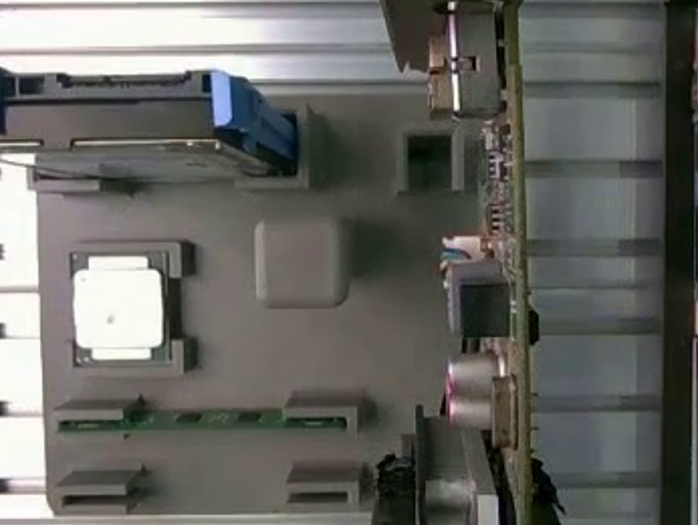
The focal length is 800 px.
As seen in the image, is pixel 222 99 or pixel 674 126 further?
pixel 674 126

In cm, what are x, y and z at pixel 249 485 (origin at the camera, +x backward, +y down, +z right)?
(-40.4, 11.1, -4.9)

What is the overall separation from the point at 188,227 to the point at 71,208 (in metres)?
0.06

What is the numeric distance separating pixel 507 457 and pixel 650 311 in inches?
11.61

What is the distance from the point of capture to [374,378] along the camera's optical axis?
15.71 inches

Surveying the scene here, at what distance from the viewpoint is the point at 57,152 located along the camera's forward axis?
0.26m

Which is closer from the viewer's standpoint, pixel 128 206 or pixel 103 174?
pixel 103 174

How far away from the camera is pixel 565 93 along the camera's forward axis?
1.275ft

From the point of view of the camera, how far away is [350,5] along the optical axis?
1.301ft

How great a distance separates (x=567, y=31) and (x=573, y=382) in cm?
17.7

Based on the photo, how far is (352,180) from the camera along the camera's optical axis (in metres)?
0.40

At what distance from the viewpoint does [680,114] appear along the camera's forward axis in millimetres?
367

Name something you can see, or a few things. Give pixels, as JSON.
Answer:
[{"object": "gpu", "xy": [513, 235]}]

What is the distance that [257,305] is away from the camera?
401 mm

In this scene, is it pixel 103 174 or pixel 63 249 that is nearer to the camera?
pixel 103 174

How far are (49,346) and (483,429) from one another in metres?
0.33

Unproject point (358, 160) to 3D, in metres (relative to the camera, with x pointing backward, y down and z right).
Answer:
(-0.394, -0.050, 0.005)

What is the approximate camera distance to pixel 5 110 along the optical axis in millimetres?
254
